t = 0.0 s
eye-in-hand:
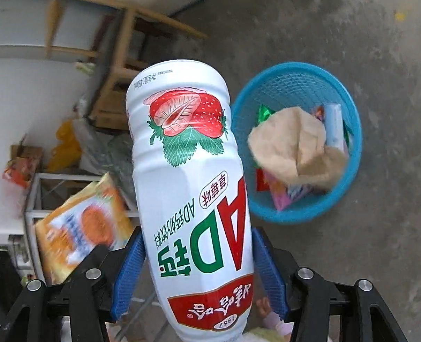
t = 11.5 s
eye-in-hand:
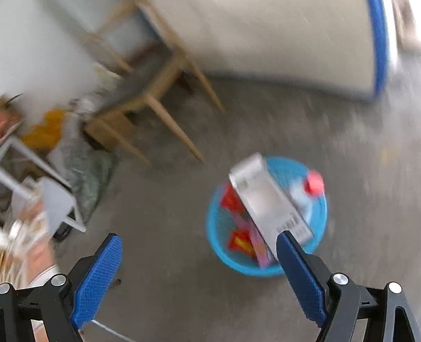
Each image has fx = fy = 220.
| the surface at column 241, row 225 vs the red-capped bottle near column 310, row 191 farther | surface at column 241, row 225 |
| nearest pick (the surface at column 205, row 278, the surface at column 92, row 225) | surface at column 205, row 278 |
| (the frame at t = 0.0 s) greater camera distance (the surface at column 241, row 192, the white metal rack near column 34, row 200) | white metal rack near column 34, row 200 |
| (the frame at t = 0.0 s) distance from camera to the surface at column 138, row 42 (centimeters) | 130 |
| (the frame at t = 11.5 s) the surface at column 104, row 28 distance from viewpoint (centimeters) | 74 |
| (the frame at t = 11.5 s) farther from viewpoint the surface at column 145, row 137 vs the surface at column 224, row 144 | surface at column 145, row 137 |
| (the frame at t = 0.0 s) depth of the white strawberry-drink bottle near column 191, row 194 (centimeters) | 9 |
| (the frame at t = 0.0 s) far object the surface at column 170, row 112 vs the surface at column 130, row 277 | surface at column 170, row 112 |
